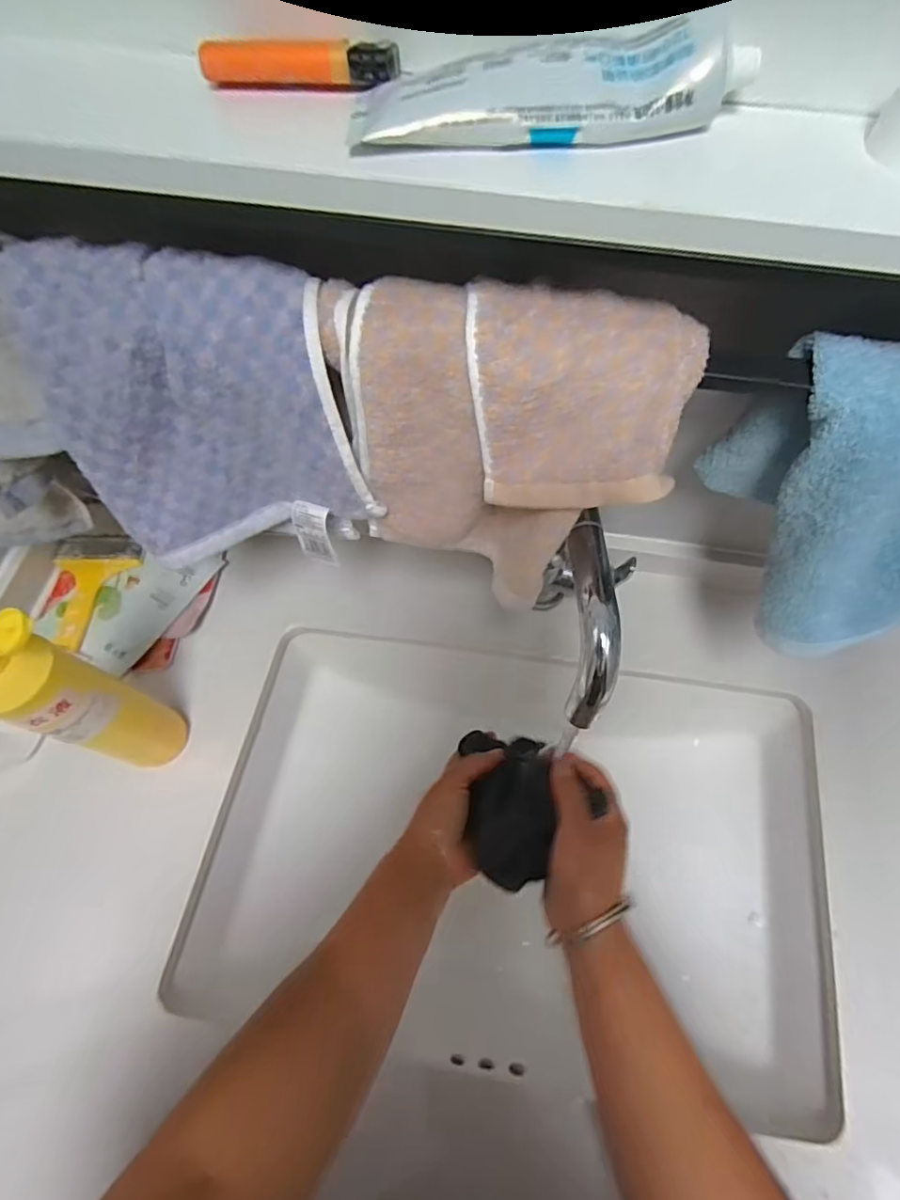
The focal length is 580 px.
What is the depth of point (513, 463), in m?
0.282
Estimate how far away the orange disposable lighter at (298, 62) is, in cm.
24.0
